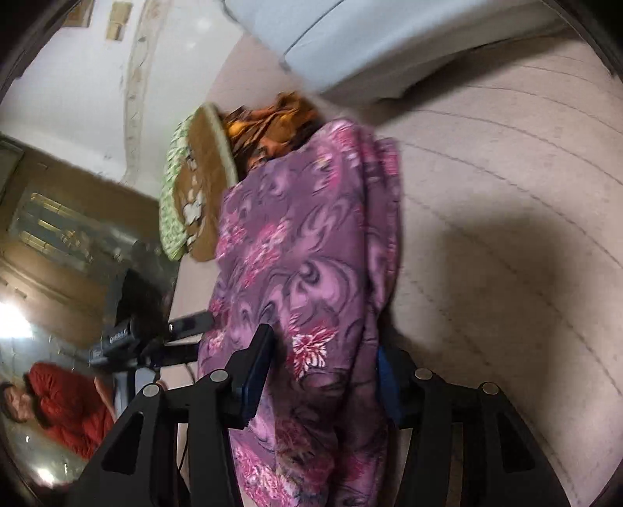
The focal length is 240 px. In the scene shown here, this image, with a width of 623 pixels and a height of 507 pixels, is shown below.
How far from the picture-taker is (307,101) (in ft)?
0.945

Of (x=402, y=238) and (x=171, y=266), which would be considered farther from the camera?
(x=171, y=266)

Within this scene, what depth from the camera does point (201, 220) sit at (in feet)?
1.727

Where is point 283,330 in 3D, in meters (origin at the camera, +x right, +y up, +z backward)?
(-0.015, -0.031, -0.114)

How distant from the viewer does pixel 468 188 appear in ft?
0.337

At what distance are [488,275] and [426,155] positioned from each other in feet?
0.303

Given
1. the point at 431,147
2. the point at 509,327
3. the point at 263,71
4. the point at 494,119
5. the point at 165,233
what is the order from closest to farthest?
the point at 509,327, the point at 494,119, the point at 431,147, the point at 263,71, the point at 165,233

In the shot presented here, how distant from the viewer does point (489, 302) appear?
7.9 centimetres

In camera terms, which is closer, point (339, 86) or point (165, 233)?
point (339, 86)

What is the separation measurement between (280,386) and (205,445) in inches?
2.31

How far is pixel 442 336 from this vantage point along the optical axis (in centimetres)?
9.2

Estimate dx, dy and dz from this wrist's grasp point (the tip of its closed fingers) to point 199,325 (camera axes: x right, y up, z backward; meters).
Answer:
(-0.100, -0.014, -0.055)

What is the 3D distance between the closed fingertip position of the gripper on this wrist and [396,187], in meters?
0.101

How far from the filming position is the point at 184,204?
0.573 meters

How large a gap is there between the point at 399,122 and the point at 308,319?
172 mm

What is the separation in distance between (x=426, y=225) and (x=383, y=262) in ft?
0.112

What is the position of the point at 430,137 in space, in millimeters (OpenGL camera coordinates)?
(80, 89, -134)

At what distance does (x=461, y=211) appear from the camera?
0.339ft

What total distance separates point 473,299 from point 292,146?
329 millimetres

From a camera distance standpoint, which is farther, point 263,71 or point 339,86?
point 263,71

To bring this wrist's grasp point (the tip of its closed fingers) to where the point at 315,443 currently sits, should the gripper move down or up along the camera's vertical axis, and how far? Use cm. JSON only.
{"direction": "down", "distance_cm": 3.5}

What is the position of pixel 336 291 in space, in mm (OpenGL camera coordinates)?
(10, -11, -107)

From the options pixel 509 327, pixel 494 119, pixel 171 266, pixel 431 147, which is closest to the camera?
pixel 509 327

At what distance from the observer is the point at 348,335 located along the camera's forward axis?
0.317 feet

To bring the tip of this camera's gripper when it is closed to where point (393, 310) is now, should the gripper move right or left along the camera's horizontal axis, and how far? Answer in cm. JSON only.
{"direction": "right", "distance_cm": 4.0}

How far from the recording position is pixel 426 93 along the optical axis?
147 mm

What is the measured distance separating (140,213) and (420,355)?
1550mm
